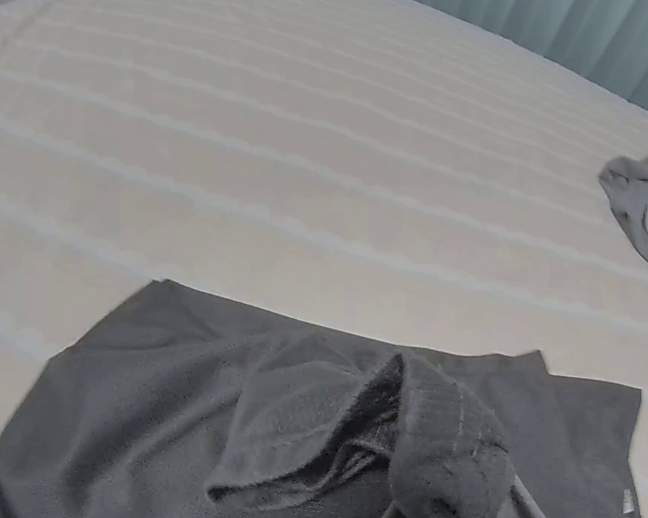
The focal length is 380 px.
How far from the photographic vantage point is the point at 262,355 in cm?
20.5

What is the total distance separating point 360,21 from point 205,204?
620 mm

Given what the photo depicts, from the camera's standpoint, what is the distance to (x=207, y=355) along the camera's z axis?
199 mm

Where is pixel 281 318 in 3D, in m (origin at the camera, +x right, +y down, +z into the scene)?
(-0.026, 0.036, 0.242)

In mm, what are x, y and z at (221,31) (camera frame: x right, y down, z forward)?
(-173, -336, 553)

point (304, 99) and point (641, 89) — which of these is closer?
point (304, 99)

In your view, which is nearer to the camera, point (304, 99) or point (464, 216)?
point (464, 216)

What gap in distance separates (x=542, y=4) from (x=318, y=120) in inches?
49.53

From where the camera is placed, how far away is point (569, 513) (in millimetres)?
159

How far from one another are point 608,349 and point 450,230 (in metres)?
0.175

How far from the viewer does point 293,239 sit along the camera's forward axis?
0.964 ft

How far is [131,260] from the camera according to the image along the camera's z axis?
264 mm

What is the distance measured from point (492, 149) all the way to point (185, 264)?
1.240 ft

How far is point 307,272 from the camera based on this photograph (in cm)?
27.5

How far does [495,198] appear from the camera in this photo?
1.213 feet

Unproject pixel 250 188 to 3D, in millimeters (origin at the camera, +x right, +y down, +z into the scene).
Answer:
(-61, -57, 325)

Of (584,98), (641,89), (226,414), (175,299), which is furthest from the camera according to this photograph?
(641,89)

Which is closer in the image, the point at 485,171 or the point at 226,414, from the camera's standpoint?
the point at 226,414

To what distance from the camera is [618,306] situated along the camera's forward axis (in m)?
0.289

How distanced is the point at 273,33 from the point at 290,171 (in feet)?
1.185

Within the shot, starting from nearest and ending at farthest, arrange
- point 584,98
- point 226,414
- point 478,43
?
point 226,414 → point 584,98 → point 478,43

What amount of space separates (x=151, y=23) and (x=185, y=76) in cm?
20.6

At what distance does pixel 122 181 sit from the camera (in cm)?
31.3
